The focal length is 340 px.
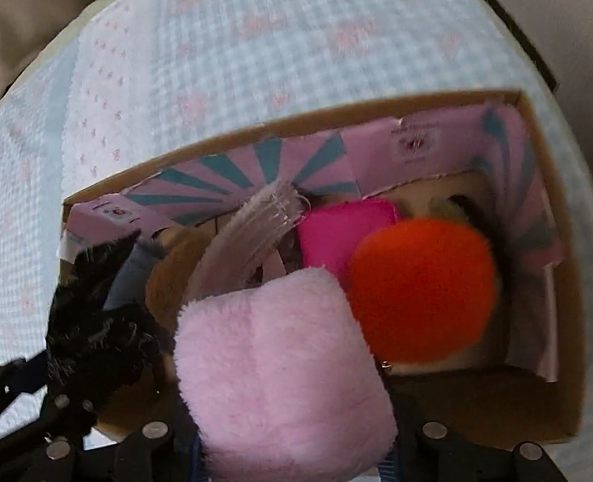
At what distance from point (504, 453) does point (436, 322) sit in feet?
0.240

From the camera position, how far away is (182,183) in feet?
0.692

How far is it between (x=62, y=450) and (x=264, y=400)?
0.056m

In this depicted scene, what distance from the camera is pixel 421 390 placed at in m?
0.185

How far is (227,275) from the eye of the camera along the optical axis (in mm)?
199

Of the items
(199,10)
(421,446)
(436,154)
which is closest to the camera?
(421,446)

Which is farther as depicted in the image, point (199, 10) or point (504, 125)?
point (199, 10)

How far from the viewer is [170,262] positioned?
20.4cm

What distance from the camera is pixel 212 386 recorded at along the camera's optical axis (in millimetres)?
75

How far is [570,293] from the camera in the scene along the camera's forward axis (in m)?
0.109

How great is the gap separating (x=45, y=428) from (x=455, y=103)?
0.228 meters

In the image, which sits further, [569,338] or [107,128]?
[107,128]

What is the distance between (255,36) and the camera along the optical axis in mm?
304

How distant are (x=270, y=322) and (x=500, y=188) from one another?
178 mm

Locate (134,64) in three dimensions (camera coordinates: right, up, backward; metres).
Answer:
(-0.209, 0.241, -0.364)

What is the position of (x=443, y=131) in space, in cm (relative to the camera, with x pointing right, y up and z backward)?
(7.9, 6.1, -16.4)

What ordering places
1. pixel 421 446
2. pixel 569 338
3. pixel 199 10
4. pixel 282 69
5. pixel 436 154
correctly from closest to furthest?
pixel 421 446, pixel 569 338, pixel 436 154, pixel 282 69, pixel 199 10

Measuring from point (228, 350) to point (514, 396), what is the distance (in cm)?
15.8

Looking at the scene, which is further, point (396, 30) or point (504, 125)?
point (396, 30)

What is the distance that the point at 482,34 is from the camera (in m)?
0.224

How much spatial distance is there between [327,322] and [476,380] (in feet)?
0.507

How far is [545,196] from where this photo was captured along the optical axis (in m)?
0.120

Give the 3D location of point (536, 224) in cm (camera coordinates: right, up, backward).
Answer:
(11.7, 1.2, -13.4)
